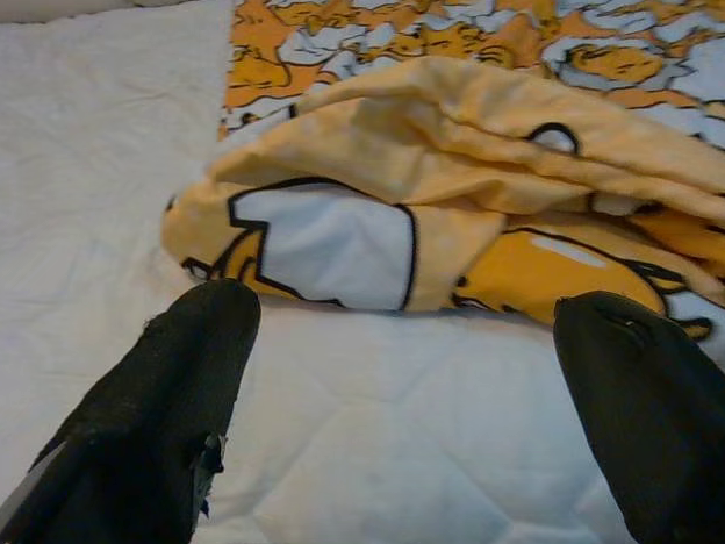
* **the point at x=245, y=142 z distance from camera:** 0.331m.
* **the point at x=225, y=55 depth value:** 0.772m.
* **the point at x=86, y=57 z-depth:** 0.837m.
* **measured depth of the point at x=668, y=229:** 0.307m.
